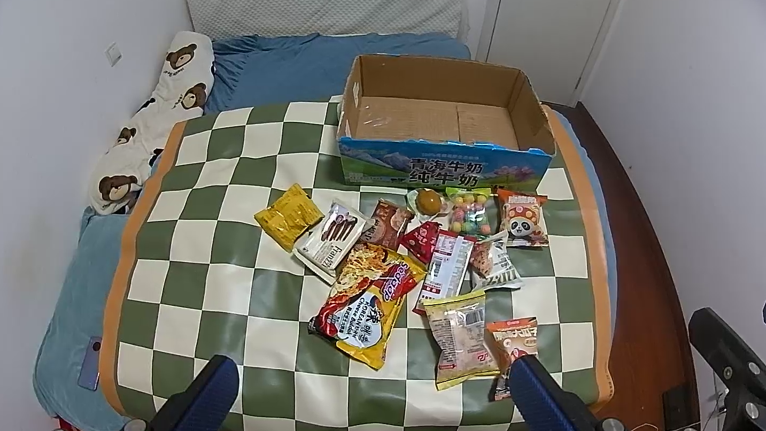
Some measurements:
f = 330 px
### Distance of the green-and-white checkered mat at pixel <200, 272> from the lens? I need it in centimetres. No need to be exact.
46 centimeters

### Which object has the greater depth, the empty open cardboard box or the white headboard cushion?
the white headboard cushion

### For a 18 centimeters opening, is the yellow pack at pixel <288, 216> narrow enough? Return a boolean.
true

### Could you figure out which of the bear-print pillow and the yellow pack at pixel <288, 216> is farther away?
the bear-print pillow

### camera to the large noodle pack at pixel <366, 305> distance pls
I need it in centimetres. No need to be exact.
45 centimeters

